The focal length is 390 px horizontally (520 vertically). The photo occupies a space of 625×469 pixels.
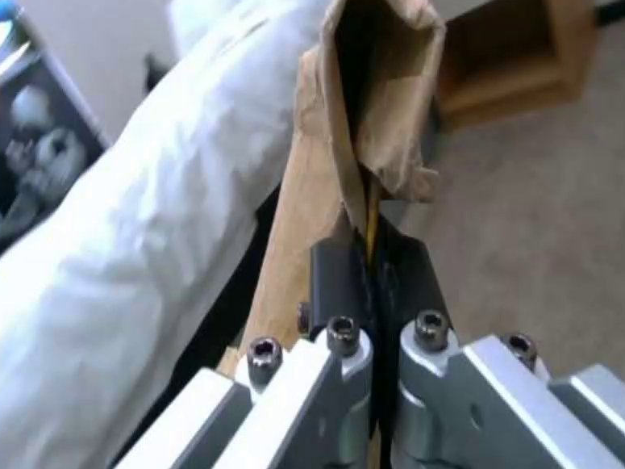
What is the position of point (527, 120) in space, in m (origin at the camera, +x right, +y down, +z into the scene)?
(0.618, -0.245, 1.105)

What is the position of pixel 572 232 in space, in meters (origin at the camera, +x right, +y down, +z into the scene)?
(0.530, -0.004, 0.778)

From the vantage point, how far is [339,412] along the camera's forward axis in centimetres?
8.6

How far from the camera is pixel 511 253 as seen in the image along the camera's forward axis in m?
0.84

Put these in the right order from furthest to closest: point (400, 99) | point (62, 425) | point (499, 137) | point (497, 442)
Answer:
1. point (499, 137)
2. point (62, 425)
3. point (400, 99)
4. point (497, 442)

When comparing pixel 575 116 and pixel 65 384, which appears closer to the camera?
pixel 65 384

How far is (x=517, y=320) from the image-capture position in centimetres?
73.3

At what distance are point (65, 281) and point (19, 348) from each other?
0.315 ft

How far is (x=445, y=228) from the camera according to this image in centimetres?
102.2

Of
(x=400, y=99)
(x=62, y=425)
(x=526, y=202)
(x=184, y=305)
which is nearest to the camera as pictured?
(x=400, y=99)

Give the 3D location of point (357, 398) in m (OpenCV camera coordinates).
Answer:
(0.011, 0.029, 0.091)

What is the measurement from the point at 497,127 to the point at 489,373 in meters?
1.24

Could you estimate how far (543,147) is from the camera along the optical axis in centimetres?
99.1

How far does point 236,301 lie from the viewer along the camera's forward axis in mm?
902

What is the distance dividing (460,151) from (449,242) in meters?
0.33

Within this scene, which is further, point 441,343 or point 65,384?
point 65,384

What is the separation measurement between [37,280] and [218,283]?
0.999 ft

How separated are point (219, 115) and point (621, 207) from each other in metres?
0.82

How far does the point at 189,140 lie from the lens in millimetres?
791

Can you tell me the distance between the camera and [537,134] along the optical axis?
3.398 feet

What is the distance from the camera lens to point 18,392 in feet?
2.00

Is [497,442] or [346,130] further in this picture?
[346,130]

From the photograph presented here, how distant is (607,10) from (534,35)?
0.20m
